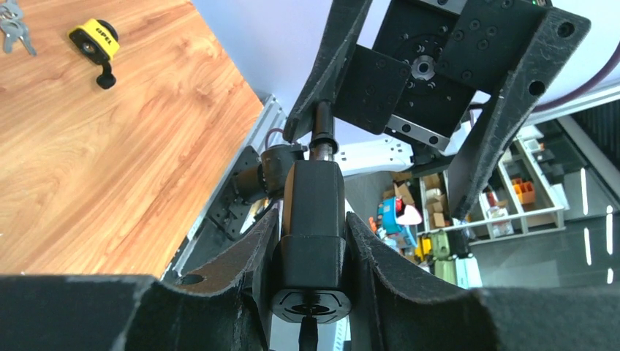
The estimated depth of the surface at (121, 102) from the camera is 43 centimetres.
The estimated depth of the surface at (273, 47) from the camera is 73 centimetres.
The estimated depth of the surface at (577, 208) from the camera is 387 centimetres.
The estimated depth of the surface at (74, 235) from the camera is 34 centimetres.
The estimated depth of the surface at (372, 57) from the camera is 20 centimetres.
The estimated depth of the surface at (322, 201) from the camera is 11 centimetres.
